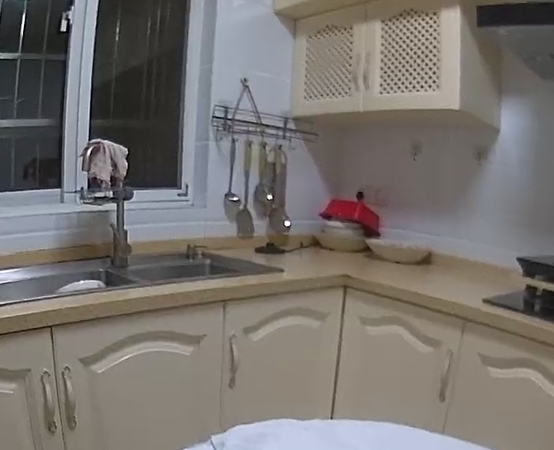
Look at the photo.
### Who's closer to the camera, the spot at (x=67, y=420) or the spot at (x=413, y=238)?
The spot at (x=67, y=420) sits closer.

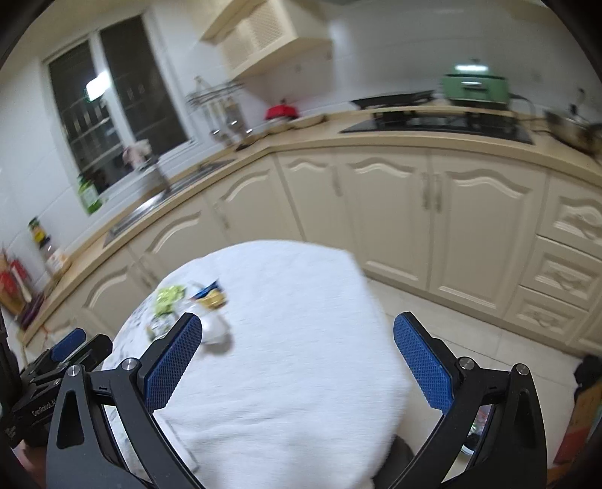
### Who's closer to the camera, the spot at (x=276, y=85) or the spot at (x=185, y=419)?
The spot at (x=185, y=419) sits closer.

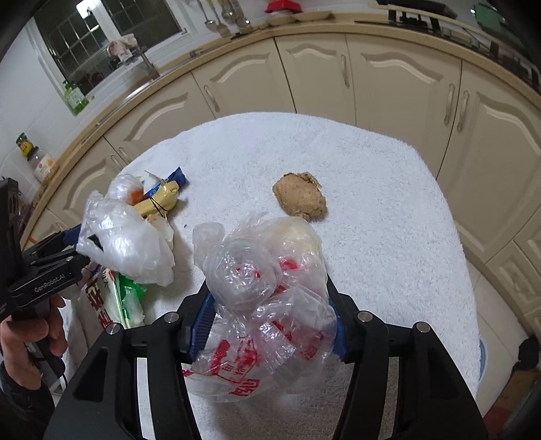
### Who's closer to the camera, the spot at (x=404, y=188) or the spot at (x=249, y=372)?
The spot at (x=249, y=372) sits closer.

